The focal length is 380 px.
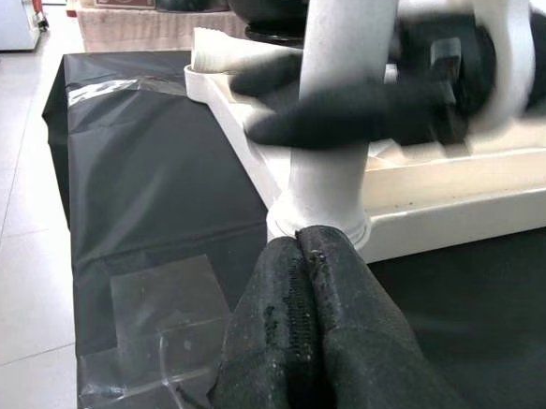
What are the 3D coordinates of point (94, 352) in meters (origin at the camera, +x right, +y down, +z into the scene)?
(-0.074, 0.061, 0.156)

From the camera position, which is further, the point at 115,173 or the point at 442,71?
the point at 115,173

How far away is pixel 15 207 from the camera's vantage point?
1.045m

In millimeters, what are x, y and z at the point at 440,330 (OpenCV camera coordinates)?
(80, 60, 179)

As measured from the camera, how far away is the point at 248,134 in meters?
0.131

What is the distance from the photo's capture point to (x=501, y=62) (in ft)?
0.412

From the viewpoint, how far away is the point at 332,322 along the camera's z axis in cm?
6.1

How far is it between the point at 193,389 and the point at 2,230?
107.1 cm

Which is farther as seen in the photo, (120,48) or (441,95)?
(120,48)

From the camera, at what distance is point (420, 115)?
0.126 m

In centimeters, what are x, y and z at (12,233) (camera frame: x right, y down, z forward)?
(-67.3, 7.5, 97.6)

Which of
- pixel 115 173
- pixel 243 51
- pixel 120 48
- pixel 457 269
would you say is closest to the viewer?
pixel 457 269

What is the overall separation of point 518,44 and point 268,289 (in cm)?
12.1

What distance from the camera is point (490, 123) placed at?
0.133 metres

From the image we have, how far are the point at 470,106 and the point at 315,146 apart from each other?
2.14 inches

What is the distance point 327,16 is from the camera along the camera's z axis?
12.5cm

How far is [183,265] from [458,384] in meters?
0.139

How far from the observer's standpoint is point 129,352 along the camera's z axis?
0.156 metres

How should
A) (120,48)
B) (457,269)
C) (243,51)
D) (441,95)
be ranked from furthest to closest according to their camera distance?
(120,48) → (243,51) → (457,269) → (441,95)

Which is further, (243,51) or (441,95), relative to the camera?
(243,51)

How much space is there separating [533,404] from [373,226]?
0.098 m

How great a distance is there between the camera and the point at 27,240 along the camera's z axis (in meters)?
0.960

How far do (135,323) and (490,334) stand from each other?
6.53 inches
